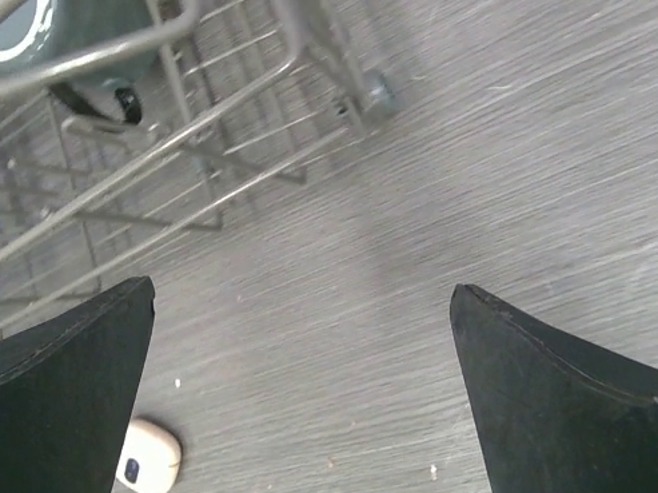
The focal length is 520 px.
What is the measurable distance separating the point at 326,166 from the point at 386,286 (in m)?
0.09

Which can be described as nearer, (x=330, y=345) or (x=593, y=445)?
(x=593, y=445)

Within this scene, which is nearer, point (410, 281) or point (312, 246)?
point (410, 281)

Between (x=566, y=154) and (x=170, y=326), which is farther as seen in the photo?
(x=170, y=326)

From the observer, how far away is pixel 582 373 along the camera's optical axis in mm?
83

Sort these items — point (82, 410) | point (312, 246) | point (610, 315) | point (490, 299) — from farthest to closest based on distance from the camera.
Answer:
point (312, 246), point (610, 315), point (490, 299), point (82, 410)

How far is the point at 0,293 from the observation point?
44.3cm

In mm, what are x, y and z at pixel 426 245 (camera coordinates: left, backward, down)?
(-57, -311, -1)

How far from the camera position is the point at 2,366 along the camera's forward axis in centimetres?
8.1

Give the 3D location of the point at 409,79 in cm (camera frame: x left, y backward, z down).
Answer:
(-4.8, -31.5, -10.1)

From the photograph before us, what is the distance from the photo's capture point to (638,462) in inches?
2.65

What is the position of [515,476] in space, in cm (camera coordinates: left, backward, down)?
(-3.7, -10.6, 4.6)

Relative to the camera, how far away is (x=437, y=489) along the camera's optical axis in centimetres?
30.7

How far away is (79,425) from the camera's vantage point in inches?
4.00

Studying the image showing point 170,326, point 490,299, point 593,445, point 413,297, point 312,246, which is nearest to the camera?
point 593,445

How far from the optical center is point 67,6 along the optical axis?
26.1 cm

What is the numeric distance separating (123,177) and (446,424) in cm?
22.6

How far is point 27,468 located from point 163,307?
1.004ft

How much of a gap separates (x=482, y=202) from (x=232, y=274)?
17.0 centimetres

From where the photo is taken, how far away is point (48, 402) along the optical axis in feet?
0.29

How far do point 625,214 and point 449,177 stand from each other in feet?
0.30

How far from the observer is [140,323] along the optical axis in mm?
137

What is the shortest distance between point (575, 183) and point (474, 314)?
188 mm
